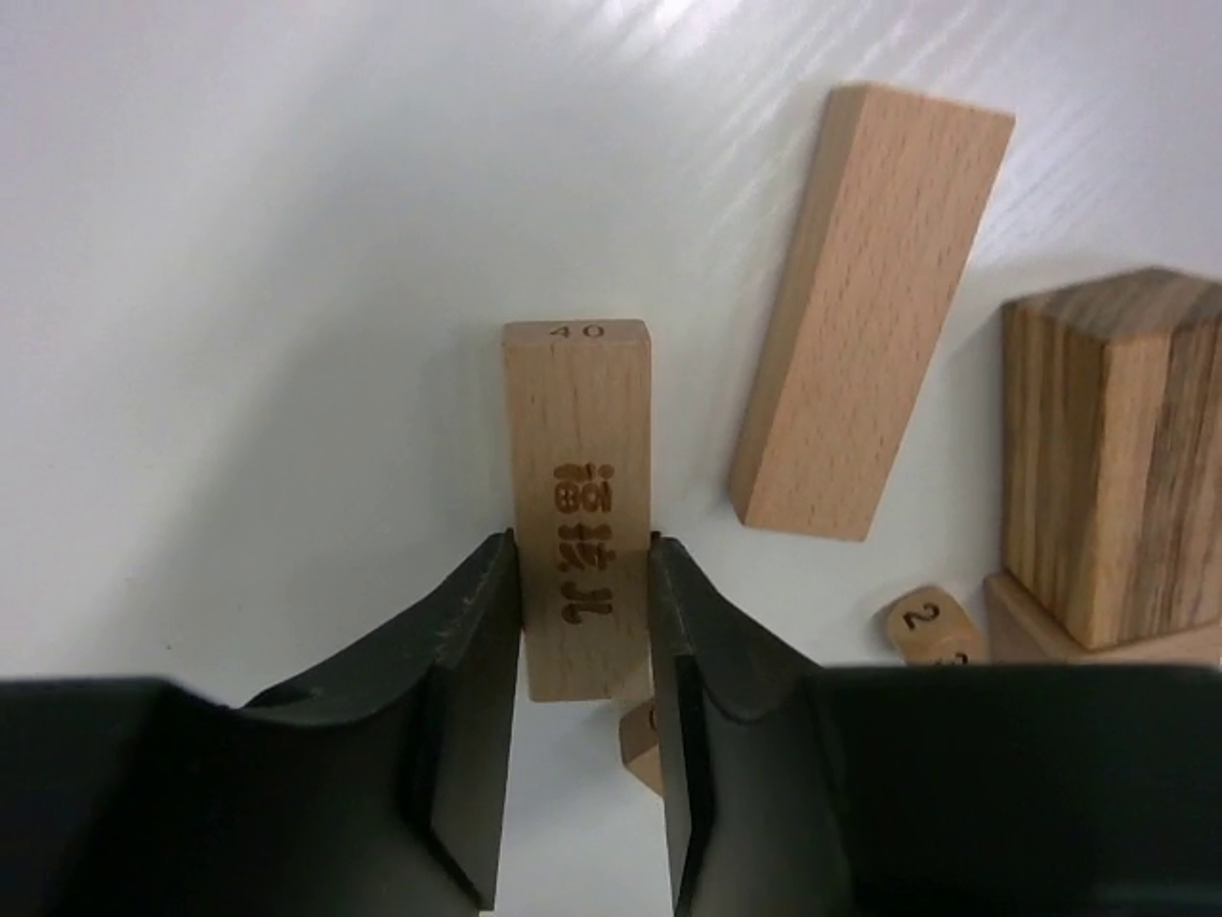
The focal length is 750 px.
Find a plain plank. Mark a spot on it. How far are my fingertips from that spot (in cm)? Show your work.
Where the fingertips would meet: pixel (584, 552), depth ≈ 14.9 cm
Plain plank: pixel (905, 167), depth ≈ 11.5 cm
Ahead = object depth − fingertip depth = 11.5 − 14.9 = -3.4 cm
Right of the fingertips ≈ 5.1 cm
Down from the fingertips ≈ -6.4 cm
Distance = √(ahead² + right² + down²) = √((-3.4)² + 5.1² + (-6.4)²) = 8.9 cm
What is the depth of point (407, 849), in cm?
6.8
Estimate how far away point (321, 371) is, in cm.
13.4
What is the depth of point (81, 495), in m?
0.141
